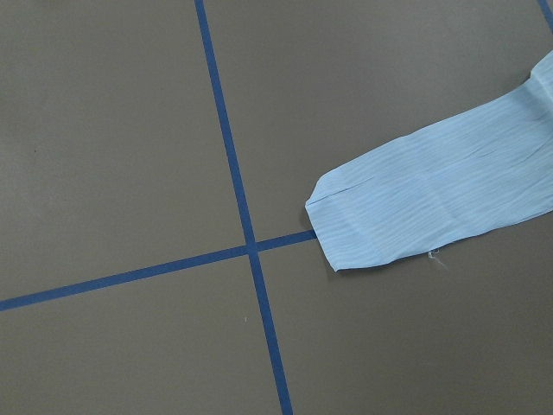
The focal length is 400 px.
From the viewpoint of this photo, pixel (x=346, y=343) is 388mm away.
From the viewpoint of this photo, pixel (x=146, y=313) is 396mm away.
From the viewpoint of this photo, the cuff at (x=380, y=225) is 412mm away.
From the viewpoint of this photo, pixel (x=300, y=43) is 465mm away.
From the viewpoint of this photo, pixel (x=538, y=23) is 470mm away.
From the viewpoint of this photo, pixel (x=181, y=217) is 418mm away.
